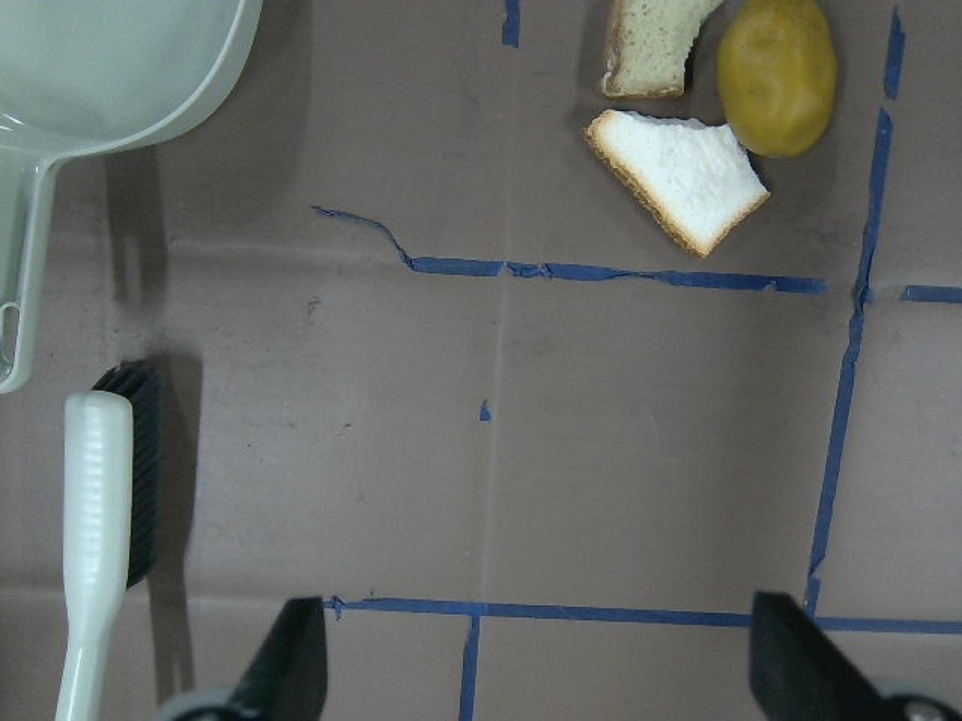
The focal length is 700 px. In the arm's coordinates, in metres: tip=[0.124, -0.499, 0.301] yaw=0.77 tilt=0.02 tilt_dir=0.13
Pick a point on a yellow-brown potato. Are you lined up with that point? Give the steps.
Yellow-brown potato: at (774, 72)
Going straight down, the gripper lands at: (495, 390)
Gap right in the image ≈ 0.158 m
Gap up in the image ≈ 0.184 m
Image right, in the arm's axes = (cos(yaw), sin(yaw)) = (cos(0.77), sin(0.77)) = (0.718, 0.696)
Image up, in the arm's axes = (-sin(yaw), cos(yaw)) = (-0.696, 0.718)
Move = gap right * image right + gap up * image up = 0.158 * (0.718, 0.696) + 0.184 * (-0.696, 0.718) = (-0.015, 0.242) m
Goal = tip + move = (0.124, -0.499) + (-0.015, 0.242) = (0.109, -0.257) m
Distance to move = sqrt((-0.015)^2 + 0.242^2) = 0.242 m
Lined up (within 0.02 m)? 0.242 >= 0.02, so no
